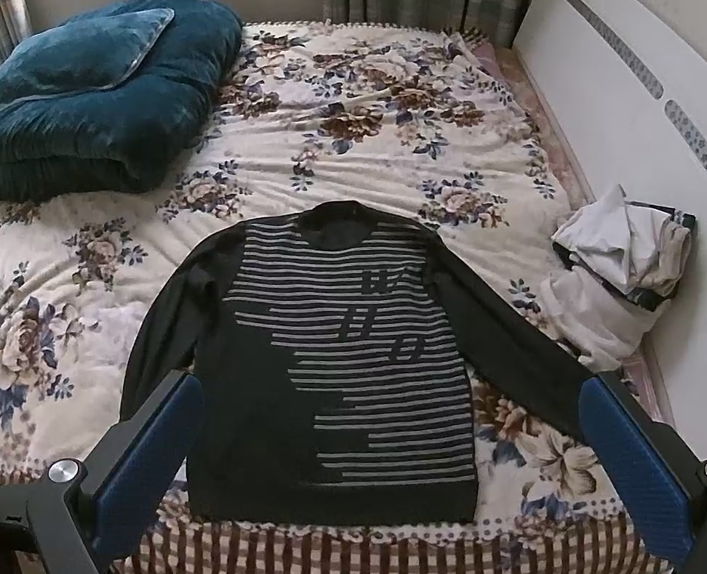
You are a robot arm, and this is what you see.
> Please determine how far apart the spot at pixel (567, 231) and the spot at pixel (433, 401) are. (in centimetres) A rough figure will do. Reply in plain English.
The distance is about 44 cm.
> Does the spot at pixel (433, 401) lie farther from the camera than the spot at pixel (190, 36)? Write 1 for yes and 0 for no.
0
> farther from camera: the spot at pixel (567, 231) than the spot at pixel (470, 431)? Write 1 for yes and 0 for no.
1
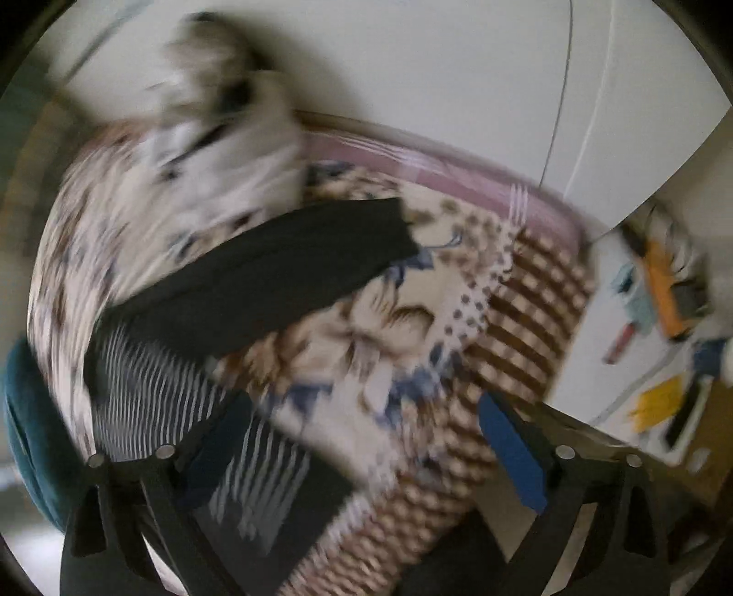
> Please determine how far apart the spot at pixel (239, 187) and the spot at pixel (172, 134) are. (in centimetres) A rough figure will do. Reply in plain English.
The distance is about 10 cm.
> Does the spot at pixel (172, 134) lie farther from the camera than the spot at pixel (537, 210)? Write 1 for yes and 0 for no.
0
